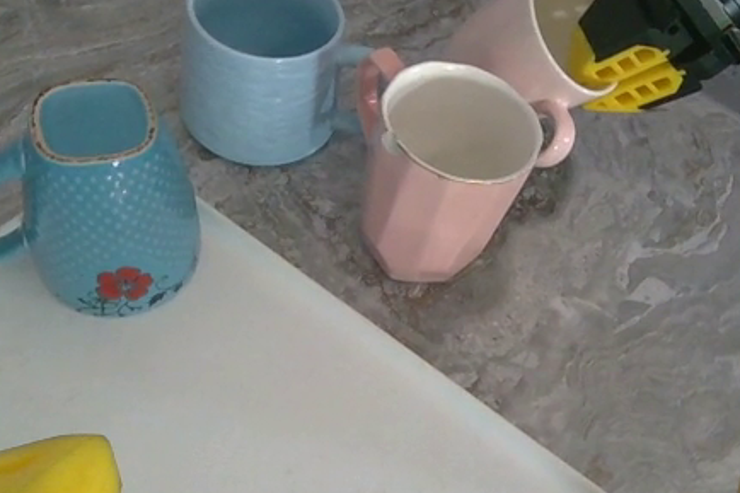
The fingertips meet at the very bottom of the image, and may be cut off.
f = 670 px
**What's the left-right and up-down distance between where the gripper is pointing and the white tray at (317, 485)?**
left by 2.0 inches, then down by 7.1 inches

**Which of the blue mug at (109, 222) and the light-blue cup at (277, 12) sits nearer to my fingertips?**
the blue mug

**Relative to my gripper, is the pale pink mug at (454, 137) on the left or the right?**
right

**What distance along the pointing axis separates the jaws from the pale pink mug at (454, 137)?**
11.4 inches

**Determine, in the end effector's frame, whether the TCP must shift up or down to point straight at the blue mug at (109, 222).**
down

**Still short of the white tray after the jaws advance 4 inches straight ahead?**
yes

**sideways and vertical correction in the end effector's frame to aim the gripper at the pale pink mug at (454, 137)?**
right by 0.6 inches, then down by 1.8 inches

